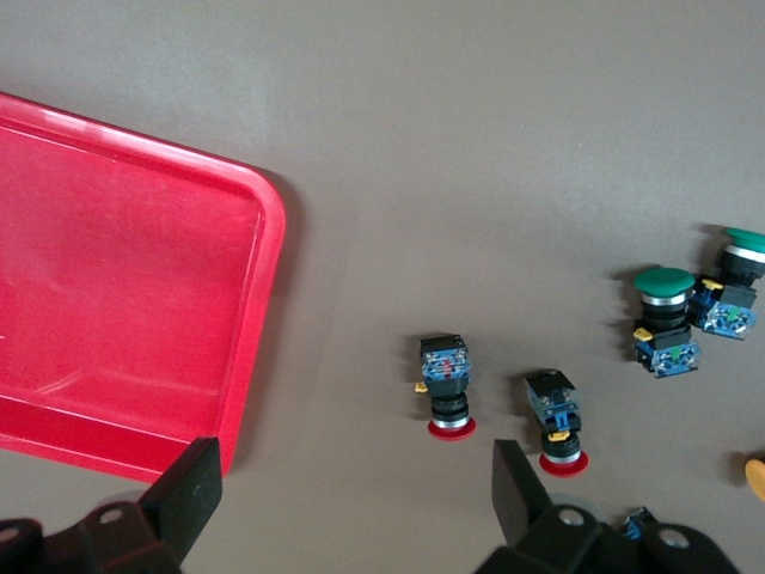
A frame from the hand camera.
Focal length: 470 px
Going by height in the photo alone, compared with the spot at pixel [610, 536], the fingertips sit higher.
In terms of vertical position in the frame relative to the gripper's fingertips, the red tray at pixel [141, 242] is further up.
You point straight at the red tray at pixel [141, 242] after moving 6.9 inches left and 3.3 inches up.
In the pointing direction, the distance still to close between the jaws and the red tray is 7.5 inches.
